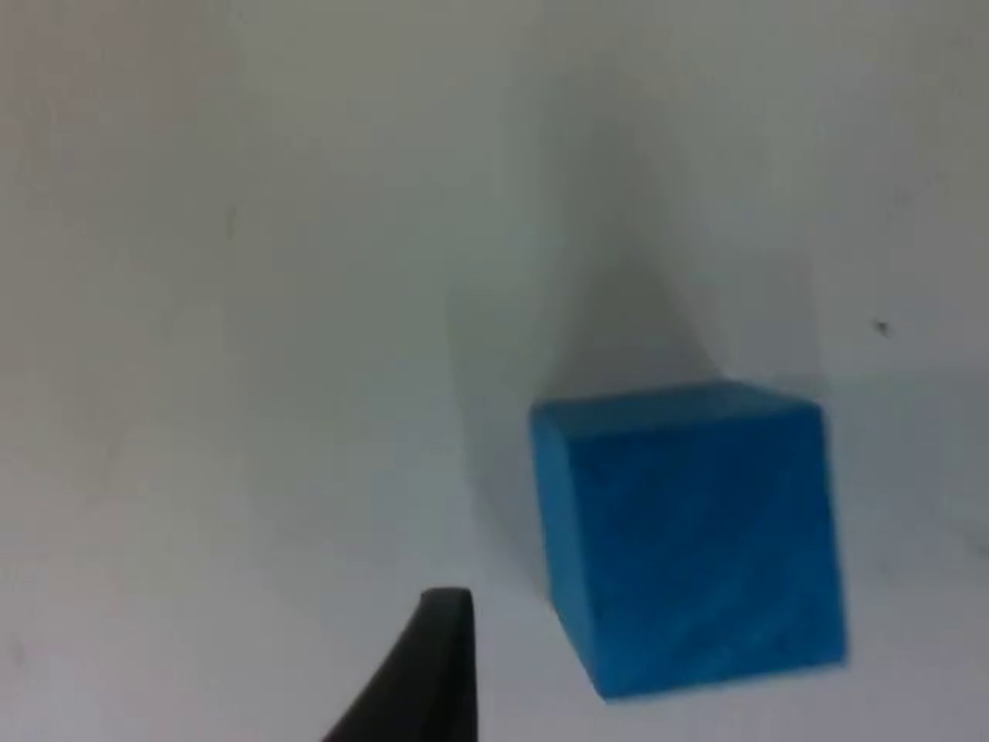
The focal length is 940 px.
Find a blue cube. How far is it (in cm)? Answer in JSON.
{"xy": [685, 501], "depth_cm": 17.6}
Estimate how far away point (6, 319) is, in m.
0.20
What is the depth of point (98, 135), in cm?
20.5
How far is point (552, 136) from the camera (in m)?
0.22
